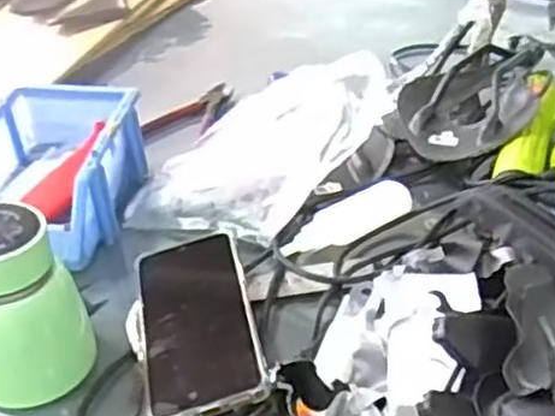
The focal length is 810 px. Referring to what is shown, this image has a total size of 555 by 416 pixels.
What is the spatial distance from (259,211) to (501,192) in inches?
7.33

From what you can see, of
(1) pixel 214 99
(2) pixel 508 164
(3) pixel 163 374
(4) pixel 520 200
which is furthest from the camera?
(1) pixel 214 99

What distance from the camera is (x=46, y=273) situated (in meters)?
0.508

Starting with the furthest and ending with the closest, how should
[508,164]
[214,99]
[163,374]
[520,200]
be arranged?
1. [214,99]
2. [508,164]
3. [520,200]
4. [163,374]

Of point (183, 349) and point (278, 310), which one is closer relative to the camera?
point (183, 349)

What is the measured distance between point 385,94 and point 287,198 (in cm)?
22.4

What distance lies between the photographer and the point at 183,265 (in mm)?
610

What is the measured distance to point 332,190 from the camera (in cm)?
71.2

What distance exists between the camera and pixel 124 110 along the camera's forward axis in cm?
70.3

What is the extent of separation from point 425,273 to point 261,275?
0.431 feet

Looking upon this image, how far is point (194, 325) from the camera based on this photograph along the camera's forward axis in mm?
554

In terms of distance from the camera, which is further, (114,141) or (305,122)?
(114,141)

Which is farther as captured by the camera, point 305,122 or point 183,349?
point 305,122

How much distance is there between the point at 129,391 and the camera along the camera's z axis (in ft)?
1.778

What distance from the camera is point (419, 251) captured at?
0.603 meters

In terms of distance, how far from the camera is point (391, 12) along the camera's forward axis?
1.018 m

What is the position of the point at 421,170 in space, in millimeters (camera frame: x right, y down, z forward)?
(129, -34, 714)

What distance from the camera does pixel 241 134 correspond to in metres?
0.645

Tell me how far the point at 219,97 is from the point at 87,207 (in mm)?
245

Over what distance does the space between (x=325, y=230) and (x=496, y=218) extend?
0.462ft

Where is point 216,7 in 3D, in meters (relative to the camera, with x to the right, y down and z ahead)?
(-0.081, -0.268, 1.103)

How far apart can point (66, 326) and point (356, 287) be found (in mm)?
201

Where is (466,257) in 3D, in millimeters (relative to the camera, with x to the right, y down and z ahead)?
(139, 37, 584)
